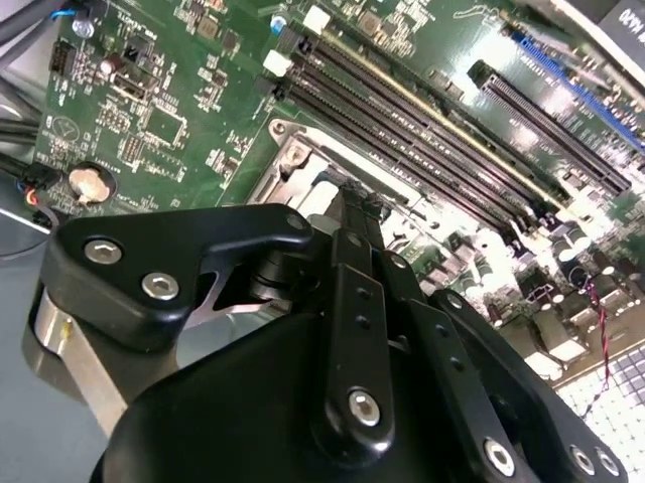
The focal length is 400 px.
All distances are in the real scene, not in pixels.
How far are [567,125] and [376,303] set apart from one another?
0.465 ft

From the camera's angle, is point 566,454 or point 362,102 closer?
point 566,454

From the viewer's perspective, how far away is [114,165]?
0.653 ft

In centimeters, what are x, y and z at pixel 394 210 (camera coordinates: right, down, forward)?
(3.7, -1.4, 20.0)

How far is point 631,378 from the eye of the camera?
203 mm

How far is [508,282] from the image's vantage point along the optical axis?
0.758 ft

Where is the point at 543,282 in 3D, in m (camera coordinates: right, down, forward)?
(0.123, 0.024, 0.219)

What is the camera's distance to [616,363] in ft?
0.694

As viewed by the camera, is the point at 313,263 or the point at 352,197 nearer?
the point at 313,263

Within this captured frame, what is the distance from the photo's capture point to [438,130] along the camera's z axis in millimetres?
175

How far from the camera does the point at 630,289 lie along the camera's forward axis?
214 mm

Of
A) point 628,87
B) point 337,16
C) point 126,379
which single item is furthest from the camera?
point 337,16

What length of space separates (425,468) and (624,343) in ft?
0.674

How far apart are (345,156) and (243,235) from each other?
0.101 meters

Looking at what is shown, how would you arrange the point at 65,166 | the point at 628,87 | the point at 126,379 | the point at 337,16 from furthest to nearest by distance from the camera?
the point at 65,166 > the point at 337,16 > the point at 628,87 > the point at 126,379

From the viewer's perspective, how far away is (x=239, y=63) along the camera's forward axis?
0.166m

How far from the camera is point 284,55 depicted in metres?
0.148

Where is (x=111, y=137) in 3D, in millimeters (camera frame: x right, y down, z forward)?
(-100, -49, 189)

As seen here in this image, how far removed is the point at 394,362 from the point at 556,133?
0.443 feet

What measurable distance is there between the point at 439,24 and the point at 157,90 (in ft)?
0.397

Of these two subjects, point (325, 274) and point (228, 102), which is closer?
point (325, 274)

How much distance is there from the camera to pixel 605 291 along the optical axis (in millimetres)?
216

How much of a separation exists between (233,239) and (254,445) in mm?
49
